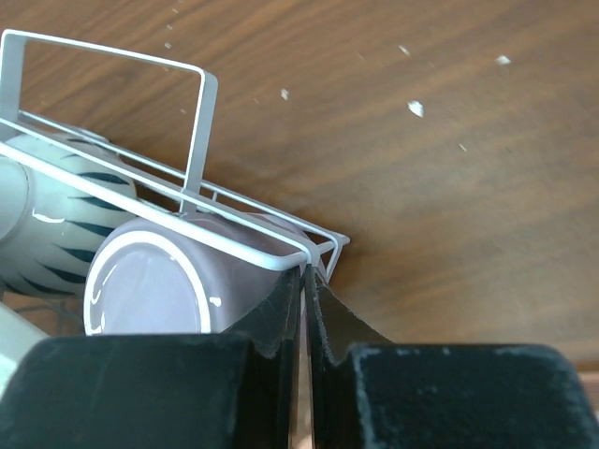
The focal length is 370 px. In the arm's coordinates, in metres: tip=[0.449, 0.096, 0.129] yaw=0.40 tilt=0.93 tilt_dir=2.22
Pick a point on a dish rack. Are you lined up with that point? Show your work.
Dish rack: pixel (311, 253)
Going straight down, the gripper lands at: (355, 257)
Gap right in the image ≈ 0.003 m
Gap up in the image ≈ 0.009 m
Image right, in the arm's axes = (cos(yaw), sin(yaw)) = (cos(0.40), sin(0.40)) = (0.921, 0.389)
Image up, in the arm's axes = (-sin(yaw), cos(yaw)) = (-0.389, 0.921)
Move = gap right × image right + gap up × image up = 0.003 × (0.921, 0.389) + 0.009 × (-0.389, 0.921) = (-0.001, 0.009) m
Goal = tip + move = (0.449, 0.096) + (-0.001, 0.009) = (0.448, 0.105) m
Length of the move = √((-0.001)² + 0.009²) = 0.009 m
Lined up (within 0.02 m)? 0.009 < 0.02, so yes
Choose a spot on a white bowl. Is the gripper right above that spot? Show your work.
White bowl: pixel (54, 226)
Going straight down, the gripper lands at: (355, 257)
Gap right in the image ≈ -0.150 m
Gap up in the image ≈ 0.020 m
Image right, in the arm's axes = (cos(yaw), sin(yaw)) = (cos(0.40), sin(0.40)) = (0.921, 0.389)
Image up, in the arm's axes = (-sin(yaw), cos(yaw)) = (-0.389, 0.921)
Move = gap right × image right + gap up × image up = -0.150 × (0.921, 0.389) + 0.020 × (-0.389, 0.921) = (-0.146, -0.040) m
Goal = tip + move = (0.449, 0.096) + (-0.146, -0.040) = (0.303, 0.056) m
Length of the move = √((-0.146)² + (-0.040)²) = 0.151 m
Lined up (within 0.02 m)? 0.151 ≥ 0.02, so no
